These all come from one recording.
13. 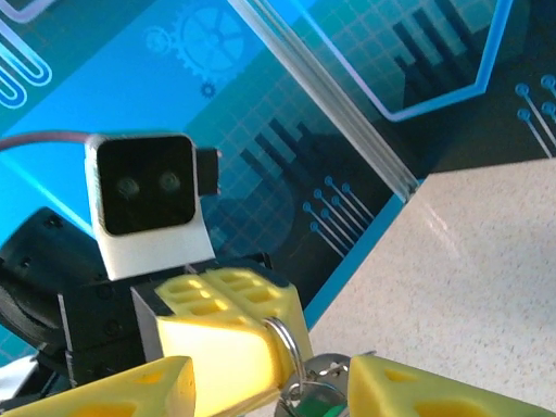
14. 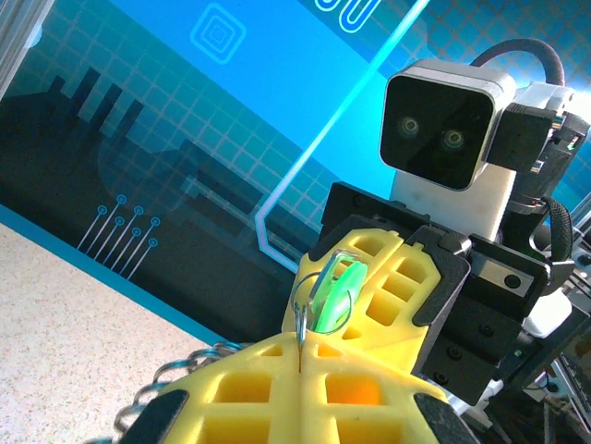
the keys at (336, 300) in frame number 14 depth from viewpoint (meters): 0.10
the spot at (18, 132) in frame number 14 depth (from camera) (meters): 0.63
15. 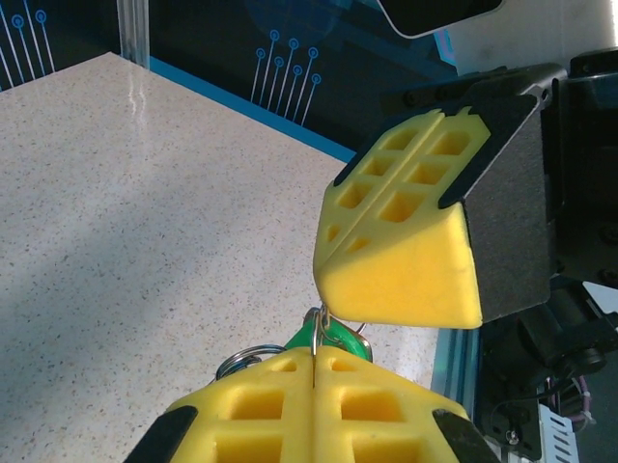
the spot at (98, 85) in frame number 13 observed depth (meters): 0.72
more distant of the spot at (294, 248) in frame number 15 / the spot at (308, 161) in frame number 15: spot at (308, 161) in frame number 15
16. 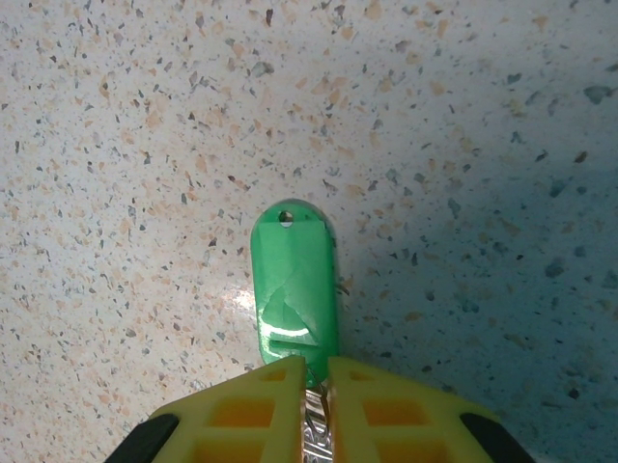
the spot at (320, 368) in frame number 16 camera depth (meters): 0.10
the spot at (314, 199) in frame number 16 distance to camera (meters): 0.09
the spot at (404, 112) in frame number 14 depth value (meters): 0.14
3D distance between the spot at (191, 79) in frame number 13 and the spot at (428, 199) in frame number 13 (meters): 0.50
